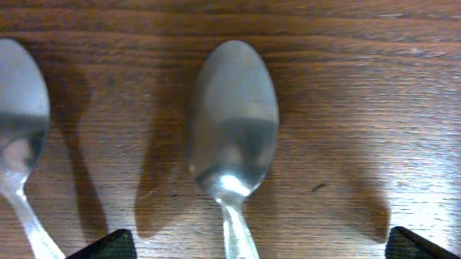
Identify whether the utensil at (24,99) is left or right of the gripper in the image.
left

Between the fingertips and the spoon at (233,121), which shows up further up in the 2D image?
the spoon at (233,121)

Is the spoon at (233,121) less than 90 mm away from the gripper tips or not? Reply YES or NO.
YES

